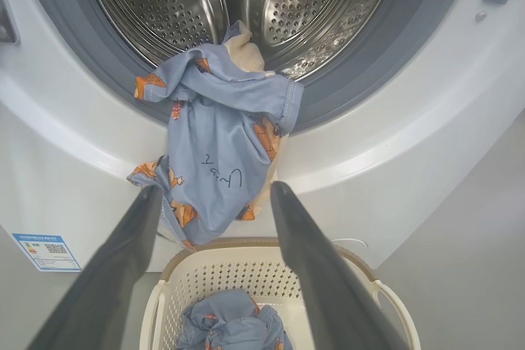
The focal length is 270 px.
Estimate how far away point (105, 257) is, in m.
0.074
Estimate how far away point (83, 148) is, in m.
0.286
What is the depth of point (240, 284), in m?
0.442
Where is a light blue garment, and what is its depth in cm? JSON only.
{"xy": [225, 322], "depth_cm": 36.4}
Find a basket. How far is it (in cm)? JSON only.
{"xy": [235, 263], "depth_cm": 40.7}
